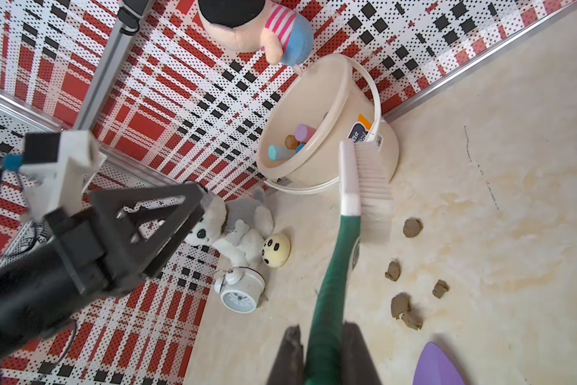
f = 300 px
(1) Which lies at a shorter distance from the camera: the clock near [241, 285] or the brush near [365, 192]?
(A) the brush
(B) the clock
Solution: A
(2) Would you mind estimating how wide the clock near [241, 285] is?
(A) 0.054 meters
(B) 0.030 meters
(C) 0.097 meters
Solution: C
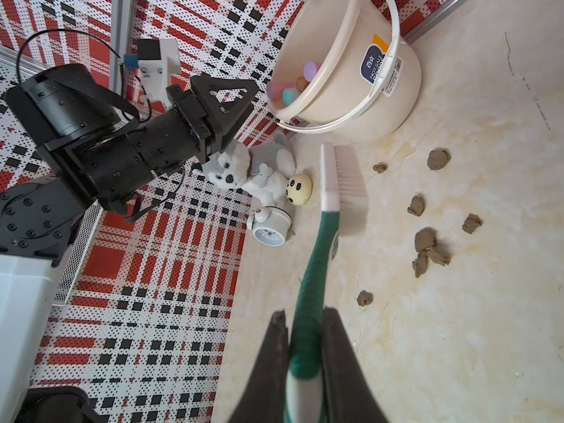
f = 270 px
(3) Which lies at a shorter distance from the camera: the brush near [344, 187] or the alarm clock near [269, 222]?
(A) the brush
(B) the alarm clock
Solution: A
(4) Would you mind estimating how wide the alarm clock near [269, 222] is?
(A) 0.166 meters
(B) 0.029 meters
(C) 0.052 meters
(D) 0.093 meters
Solution: D
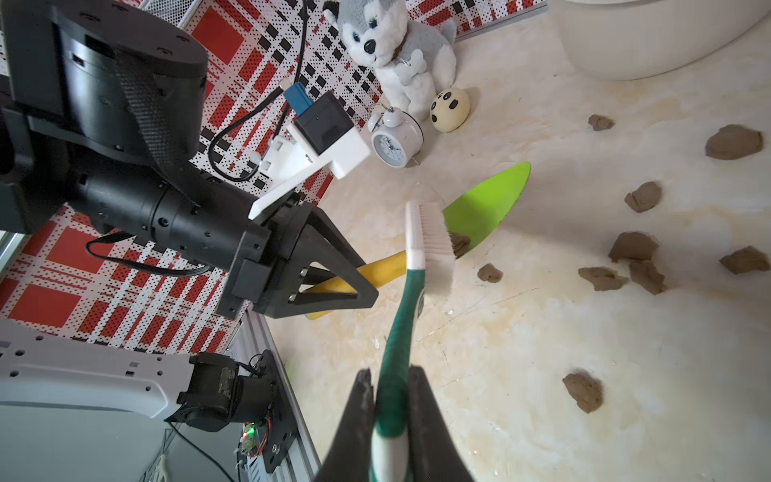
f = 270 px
(5) Which lies at a shorter distance from the camera: the brush near [429, 246] or the white alarm clock near [397, 134]?
(A) the brush
(B) the white alarm clock
Solution: A
(6) Would you mind estimating how wide the white alarm clock near [397, 134] is?
(A) 0.094 meters
(B) 0.159 meters
Solution: A
